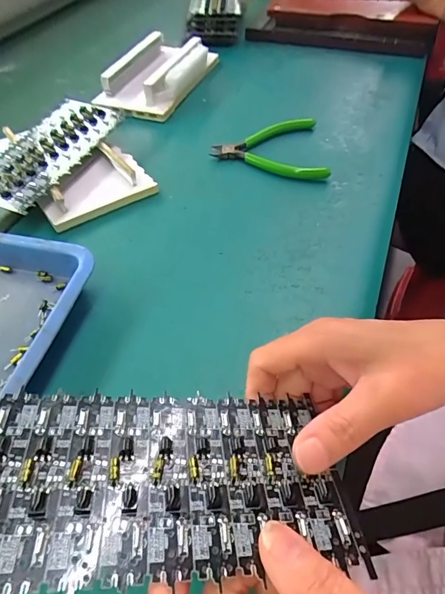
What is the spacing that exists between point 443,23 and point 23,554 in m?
0.683

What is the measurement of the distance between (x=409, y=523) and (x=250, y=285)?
233 mm

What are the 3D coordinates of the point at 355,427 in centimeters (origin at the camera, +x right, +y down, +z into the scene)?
(5.4, 5.3, 16.0)

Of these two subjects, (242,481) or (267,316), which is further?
(267,316)

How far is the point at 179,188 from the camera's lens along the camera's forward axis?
1.231 ft

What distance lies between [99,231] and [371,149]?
0.282 m

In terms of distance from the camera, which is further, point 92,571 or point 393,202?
point 393,202

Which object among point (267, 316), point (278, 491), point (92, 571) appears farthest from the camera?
point (267, 316)

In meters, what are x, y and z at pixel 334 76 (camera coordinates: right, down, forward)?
(0.141, -0.278, 0.496)

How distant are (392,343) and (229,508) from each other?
0.314 feet

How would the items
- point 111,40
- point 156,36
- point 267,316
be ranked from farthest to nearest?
point 111,40 > point 156,36 > point 267,316

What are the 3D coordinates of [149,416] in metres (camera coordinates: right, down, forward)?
(-0.033, 0.053, 0.176)

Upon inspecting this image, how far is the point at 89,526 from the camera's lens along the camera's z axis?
13.7 centimetres

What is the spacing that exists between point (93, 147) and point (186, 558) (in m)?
0.351

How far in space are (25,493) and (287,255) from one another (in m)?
0.235

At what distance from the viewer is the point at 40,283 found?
29.5cm

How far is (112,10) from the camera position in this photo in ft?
2.587

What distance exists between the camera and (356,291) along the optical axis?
29.0 cm

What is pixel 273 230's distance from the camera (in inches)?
12.92

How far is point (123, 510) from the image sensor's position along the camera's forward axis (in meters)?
0.144

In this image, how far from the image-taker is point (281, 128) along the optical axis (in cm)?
41.3

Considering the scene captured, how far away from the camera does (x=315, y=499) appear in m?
0.162

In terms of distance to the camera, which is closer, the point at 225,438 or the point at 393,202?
the point at 225,438
